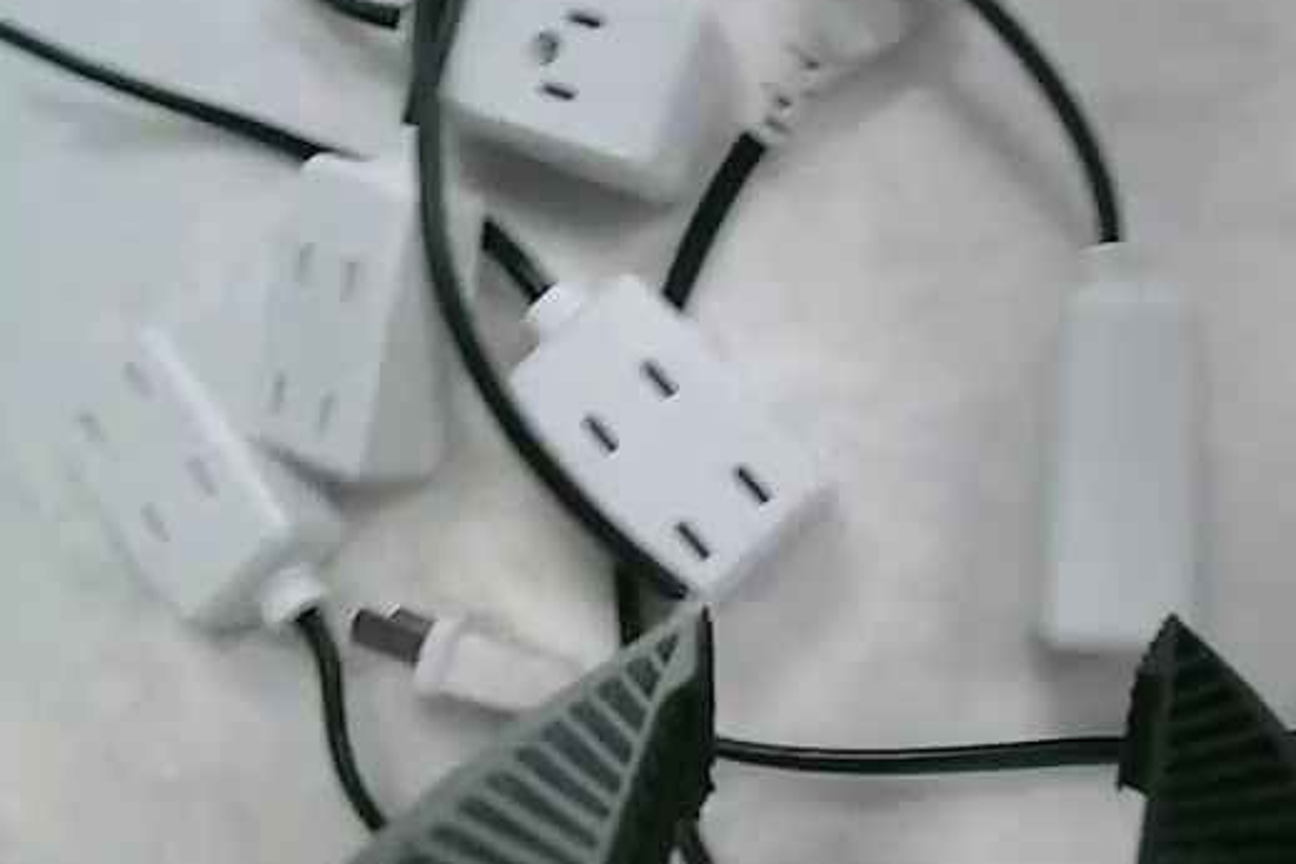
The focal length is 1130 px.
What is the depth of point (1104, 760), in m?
0.16
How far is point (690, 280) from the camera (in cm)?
17.6
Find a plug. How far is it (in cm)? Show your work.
Location: (216, 523)
Endpoints: (128, 550), (249, 442)
Apparent size = √((249 - 128)² + (550 - 442)²) = 162 px
Real size ≈ 2.7 cm
Depth = focal length × real size / apparent size = 1130 × 2.7 / 162 = 18.8 cm
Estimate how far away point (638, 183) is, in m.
0.18
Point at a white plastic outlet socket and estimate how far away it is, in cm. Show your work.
Location: (605, 78)
Endpoints: (463, 29), (733, 119)
Apparent size = √((733 - 463)² + (119 - 29)²) = 285 px
Real size ≈ 4.5 cm
Depth = focal length × real size / apparent size = 1130 × 4.5 / 285 = 17.8 cm
